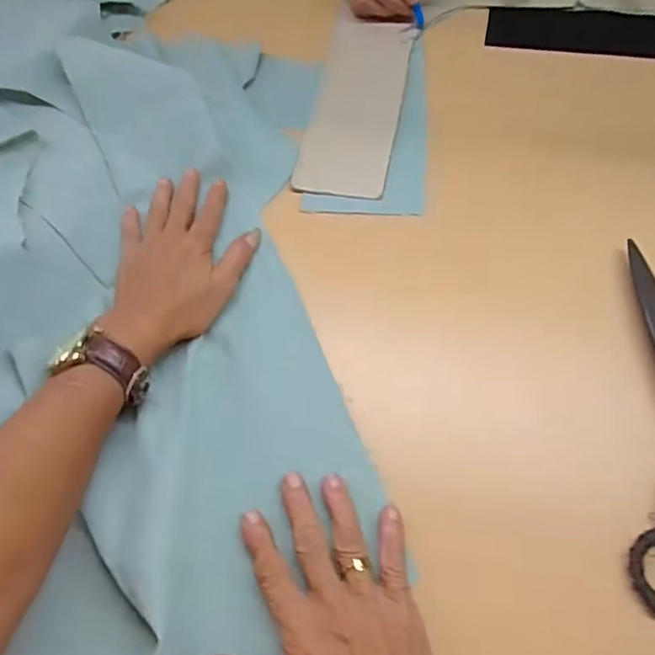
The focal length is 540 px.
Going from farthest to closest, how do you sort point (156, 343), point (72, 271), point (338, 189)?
point (338, 189) → point (72, 271) → point (156, 343)

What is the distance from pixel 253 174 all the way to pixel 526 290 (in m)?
0.23

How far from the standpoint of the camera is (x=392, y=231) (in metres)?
0.41

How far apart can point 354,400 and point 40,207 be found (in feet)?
0.89

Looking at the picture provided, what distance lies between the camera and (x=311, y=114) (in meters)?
0.47

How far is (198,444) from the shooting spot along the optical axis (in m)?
0.33

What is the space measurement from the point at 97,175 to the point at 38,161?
4.5 cm

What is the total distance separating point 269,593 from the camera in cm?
28.6

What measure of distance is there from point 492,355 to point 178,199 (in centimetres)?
26.5

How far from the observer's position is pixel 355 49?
0.50 m

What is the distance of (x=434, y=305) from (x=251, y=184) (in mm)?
173

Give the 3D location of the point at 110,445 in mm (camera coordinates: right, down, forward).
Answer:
(-130, 71, 326)

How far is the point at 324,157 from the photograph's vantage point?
1.446 ft

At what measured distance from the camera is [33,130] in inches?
16.90

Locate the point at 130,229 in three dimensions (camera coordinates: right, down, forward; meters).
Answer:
(-0.148, -0.074, 0.406)

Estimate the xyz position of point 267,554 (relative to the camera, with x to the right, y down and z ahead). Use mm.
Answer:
(-33, 124, 295)

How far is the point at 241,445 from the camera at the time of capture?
1.156 ft

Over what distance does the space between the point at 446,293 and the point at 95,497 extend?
0.27m

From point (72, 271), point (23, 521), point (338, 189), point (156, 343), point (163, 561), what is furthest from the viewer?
point (338, 189)

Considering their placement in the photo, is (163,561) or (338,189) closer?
(163,561)

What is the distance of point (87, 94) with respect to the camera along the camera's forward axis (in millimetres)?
435

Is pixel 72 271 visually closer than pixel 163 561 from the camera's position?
No

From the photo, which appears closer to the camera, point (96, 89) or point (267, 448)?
point (267, 448)
